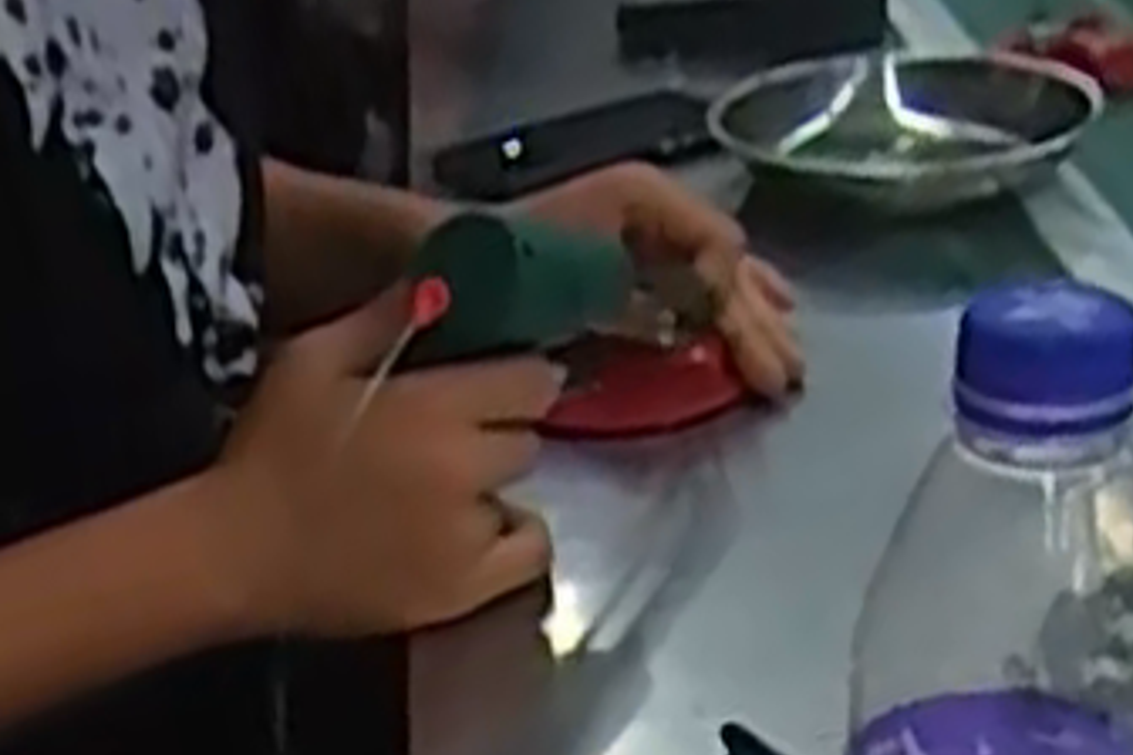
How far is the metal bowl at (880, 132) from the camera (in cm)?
110.8
